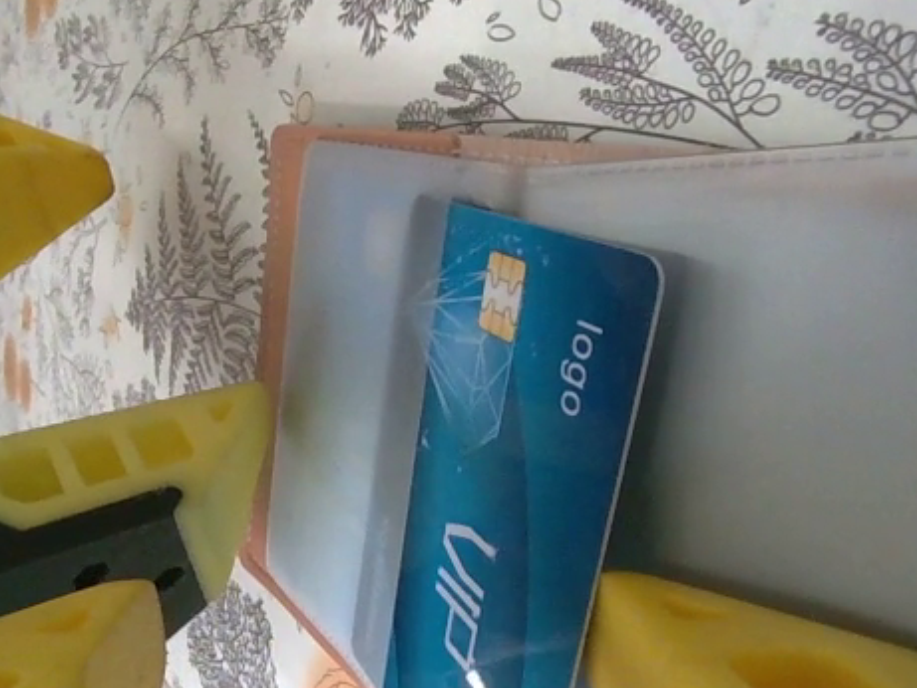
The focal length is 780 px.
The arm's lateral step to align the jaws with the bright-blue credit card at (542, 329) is 0.020 metres to the right.
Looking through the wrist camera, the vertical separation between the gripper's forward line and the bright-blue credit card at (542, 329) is 0.030 metres up.
